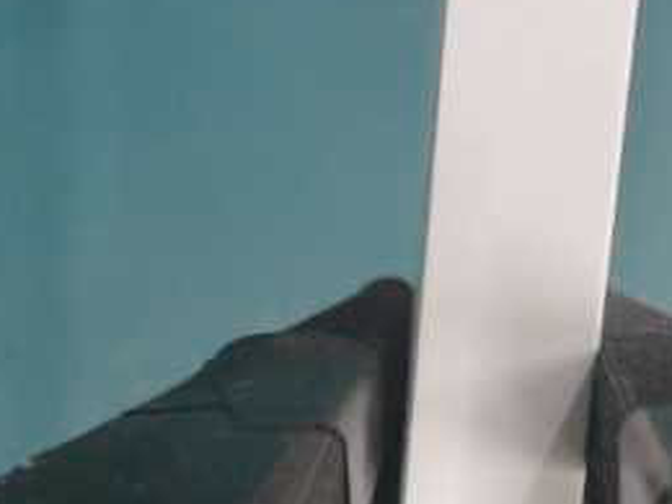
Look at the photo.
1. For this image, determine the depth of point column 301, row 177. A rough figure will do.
It's about 490 mm away.
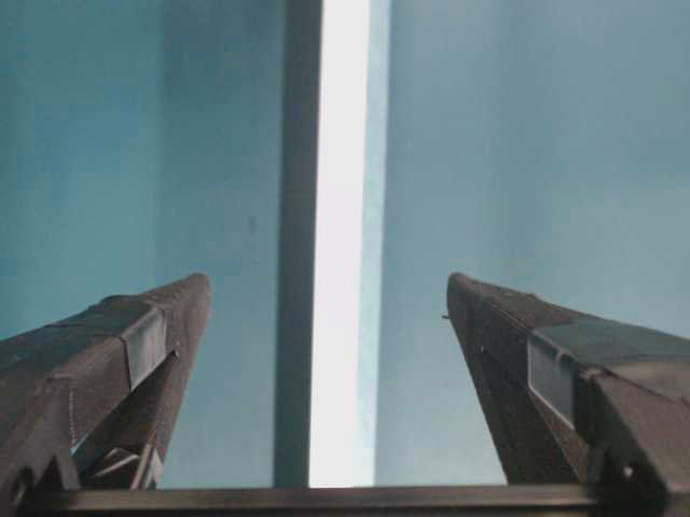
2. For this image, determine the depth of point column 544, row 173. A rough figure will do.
It's about 287 mm away.
